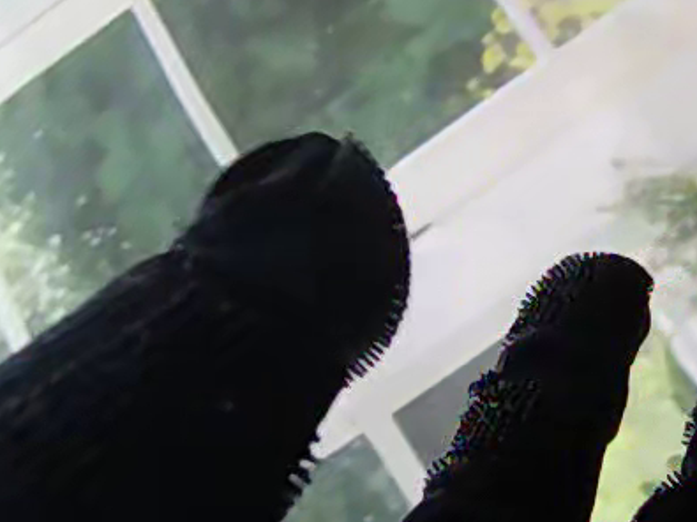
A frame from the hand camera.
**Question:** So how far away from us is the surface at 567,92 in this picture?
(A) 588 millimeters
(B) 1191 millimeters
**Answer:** (A) 588 millimeters

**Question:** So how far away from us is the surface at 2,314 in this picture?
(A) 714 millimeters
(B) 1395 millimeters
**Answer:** (A) 714 millimeters

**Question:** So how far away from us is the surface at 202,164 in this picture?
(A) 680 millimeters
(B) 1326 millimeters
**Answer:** (A) 680 millimeters

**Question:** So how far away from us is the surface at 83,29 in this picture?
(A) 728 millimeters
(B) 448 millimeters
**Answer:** (A) 728 millimeters

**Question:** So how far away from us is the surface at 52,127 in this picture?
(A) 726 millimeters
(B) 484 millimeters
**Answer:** (A) 726 millimeters

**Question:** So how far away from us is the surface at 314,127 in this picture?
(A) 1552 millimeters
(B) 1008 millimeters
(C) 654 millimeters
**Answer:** (C) 654 millimeters

